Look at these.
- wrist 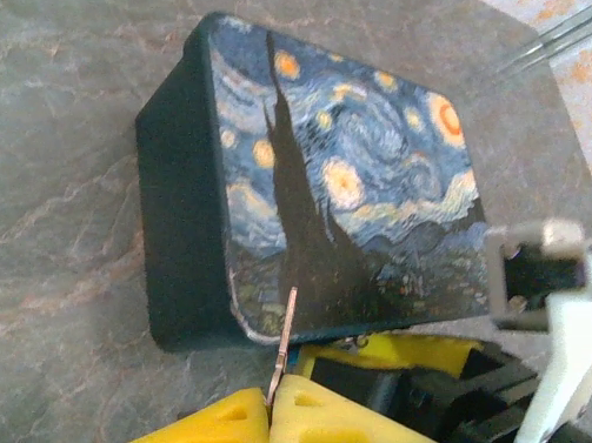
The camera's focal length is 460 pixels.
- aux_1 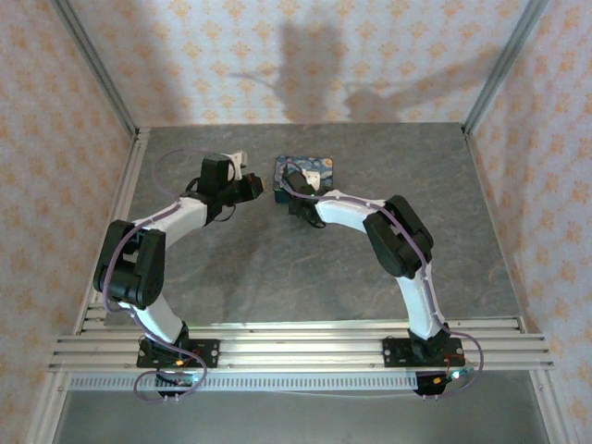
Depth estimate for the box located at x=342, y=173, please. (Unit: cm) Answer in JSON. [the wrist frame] {"estimate_cm": 19.8}
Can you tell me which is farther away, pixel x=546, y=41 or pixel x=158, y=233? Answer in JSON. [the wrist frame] {"estimate": "pixel x=546, y=41"}
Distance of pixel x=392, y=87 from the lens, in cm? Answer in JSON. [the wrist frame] {"estimate_cm": 24.4}
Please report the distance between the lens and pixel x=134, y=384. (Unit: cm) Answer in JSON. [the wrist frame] {"estimate_cm": 18.8}
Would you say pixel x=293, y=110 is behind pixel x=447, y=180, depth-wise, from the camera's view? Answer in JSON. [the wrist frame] {"estimate": false}
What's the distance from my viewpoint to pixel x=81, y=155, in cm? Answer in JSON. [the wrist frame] {"estimate_cm": 20.4}
